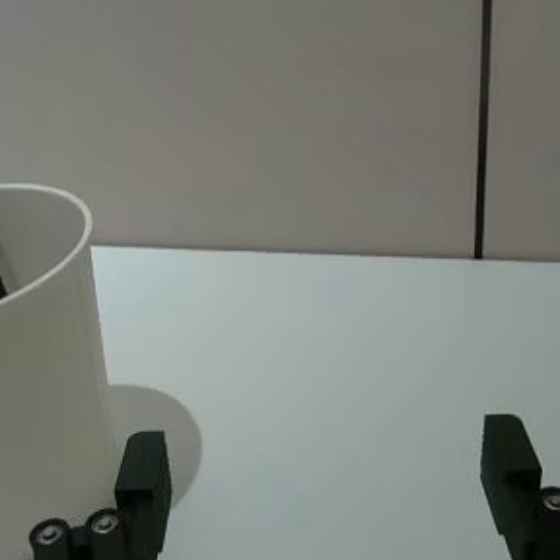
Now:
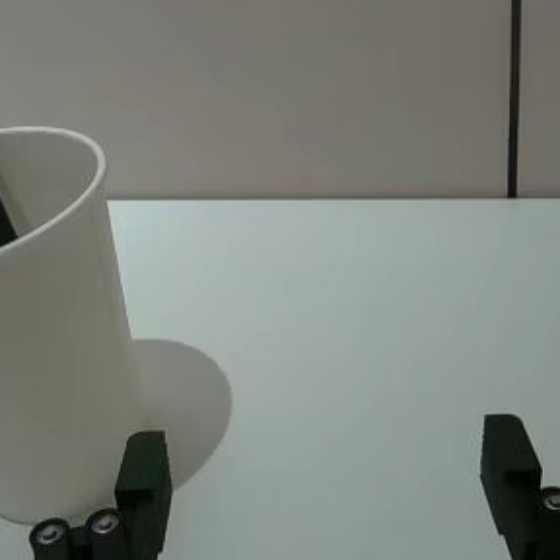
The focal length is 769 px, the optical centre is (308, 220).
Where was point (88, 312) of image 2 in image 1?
[68, 362]
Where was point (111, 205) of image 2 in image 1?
[93, 255]
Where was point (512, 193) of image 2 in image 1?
[478, 254]
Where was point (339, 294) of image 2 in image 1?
[307, 346]
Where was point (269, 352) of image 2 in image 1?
[238, 401]
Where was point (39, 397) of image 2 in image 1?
[18, 441]
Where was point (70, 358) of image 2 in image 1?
[49, 405]
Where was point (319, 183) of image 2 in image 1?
[294, 237]
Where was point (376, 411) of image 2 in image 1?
[337, 461]
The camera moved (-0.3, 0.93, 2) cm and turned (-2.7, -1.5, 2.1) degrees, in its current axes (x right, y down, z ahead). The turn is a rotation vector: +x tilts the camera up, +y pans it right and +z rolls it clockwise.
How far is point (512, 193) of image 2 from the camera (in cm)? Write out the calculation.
Same point in image 1: (478, 254)
Lens distortion: small
Corrected for the turn = (478, 254) rotated by (2.7, 1.5, -2.1) degrees = (500, 211)
Parallax in y = 211 - 193 = 18 px
Pixels from centre = 211 - 220 = -9 px
Depth = (focal length * move down - pixels from centre * move ahead) / parallax = (769 * 0.93 - (-9) * 2) / 18 = (715.17 - (-18)) / 18 = 733.17 / 18 = 40.7 cm
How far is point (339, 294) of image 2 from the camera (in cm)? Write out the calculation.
Same point in image 1: (307, 346)
Lens distortion: small
Corrected for the turn = (307, 346) rotated by (2.7, 1.5, -2.1) degrees = (331, 309)
Parallax in y = 309 - 294 = 15 px
Pixels from centre = 309 - 220 = 89 px
Depth = (focal length * move down - pixels from centre * move ahead) / parallax = (769 * 0.93 - 89 * 2) / 15 = (715.17 - 178) / 15 = 537.17 / 15 = 35.8 cm
